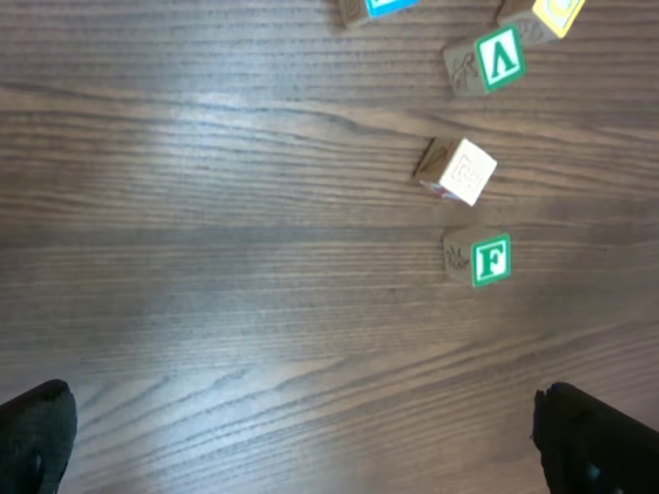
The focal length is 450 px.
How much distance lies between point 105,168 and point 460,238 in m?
0.219

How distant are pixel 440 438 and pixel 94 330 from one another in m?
0.271

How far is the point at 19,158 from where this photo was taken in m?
0.207

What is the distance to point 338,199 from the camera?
0.904 feet

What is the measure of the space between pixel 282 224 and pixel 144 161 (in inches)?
3.31

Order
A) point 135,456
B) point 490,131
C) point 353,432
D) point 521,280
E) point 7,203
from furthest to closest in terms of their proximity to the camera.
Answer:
point 521,280 > point 353,432 > point 490,131 > point 135,456 > point 7,203

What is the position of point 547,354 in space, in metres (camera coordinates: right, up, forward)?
(0.180, -0.089, 0.379)

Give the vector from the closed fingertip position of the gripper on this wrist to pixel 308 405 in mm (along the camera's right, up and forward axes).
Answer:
(-8, -75, 210)

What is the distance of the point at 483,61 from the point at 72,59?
0.216 meters

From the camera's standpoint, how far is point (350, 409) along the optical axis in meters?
0.319

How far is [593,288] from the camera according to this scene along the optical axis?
38.0 centimetres

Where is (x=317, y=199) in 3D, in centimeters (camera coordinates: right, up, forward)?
(-0.7, 2.9, 27.1)

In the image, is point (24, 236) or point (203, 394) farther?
point (203, 394)

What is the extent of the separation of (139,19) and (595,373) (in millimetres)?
444

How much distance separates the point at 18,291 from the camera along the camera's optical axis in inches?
8.70

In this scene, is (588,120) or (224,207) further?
(588,120)

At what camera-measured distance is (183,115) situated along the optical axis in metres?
0.231

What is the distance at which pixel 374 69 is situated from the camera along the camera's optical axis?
0.264m

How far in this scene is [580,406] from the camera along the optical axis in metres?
0.084

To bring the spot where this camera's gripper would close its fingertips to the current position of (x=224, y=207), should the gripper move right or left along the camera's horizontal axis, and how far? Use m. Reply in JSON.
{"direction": "left", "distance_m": 0.053}

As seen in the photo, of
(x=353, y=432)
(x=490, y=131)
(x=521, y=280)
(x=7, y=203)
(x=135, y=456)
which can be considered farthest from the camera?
(x=521, y=280)

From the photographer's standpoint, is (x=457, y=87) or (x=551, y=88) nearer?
(x=457, y=87)

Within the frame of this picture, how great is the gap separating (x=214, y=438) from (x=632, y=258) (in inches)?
14.27

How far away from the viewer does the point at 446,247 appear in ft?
1.014

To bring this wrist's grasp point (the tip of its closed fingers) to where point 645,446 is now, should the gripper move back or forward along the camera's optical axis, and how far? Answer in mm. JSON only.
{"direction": "back", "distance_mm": 26}

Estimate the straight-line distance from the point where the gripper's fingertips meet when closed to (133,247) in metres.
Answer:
0.177

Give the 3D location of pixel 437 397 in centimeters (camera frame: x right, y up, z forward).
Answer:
(8.2, -11.5, 34.6)
